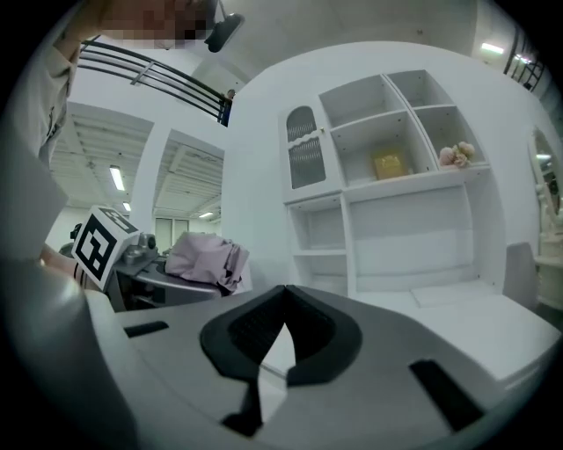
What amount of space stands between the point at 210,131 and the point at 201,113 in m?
0.296

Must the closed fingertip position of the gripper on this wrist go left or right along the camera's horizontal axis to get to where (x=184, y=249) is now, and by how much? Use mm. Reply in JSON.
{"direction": "left", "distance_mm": 98}

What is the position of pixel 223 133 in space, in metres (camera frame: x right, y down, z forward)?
(-0.868, -1.275, 1.623)

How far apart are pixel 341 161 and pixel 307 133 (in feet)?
0.784

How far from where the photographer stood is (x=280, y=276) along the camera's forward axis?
966 mm

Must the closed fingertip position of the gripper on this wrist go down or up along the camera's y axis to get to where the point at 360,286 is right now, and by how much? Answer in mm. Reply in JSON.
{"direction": "down", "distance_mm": 303}

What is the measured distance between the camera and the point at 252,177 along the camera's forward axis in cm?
122.8

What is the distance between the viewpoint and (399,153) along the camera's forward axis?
49.1 cm

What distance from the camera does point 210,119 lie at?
1.449 m

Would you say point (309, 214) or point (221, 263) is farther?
point (309, 214)

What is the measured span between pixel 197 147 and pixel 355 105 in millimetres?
1809

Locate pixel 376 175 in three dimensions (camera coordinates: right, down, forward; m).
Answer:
(0.483, -0.239, 0.590)

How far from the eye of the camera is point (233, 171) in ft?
4.726

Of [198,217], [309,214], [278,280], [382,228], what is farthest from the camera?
[198,217]

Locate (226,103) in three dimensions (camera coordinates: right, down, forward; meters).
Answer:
(-1.040, -2.175, 1.858)

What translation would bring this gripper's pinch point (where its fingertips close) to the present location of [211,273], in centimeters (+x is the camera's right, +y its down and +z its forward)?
(-7.1, 0.4, 2.3)

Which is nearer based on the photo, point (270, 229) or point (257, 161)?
point (270, 229)

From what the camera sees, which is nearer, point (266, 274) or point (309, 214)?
point (309, 214)

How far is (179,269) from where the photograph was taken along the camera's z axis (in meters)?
0.120

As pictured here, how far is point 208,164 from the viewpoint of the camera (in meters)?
2.170

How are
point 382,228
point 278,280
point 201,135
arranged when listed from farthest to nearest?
point 201,135, point 278,280, point 382,228

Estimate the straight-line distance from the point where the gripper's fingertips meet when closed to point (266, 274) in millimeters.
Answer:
1019

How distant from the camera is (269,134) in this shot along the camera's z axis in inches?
44.49

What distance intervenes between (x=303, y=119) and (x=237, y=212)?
1.015 metres

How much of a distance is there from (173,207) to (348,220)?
5757 mm

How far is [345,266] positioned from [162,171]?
3353mm

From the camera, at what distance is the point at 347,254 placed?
49.0 centimetres
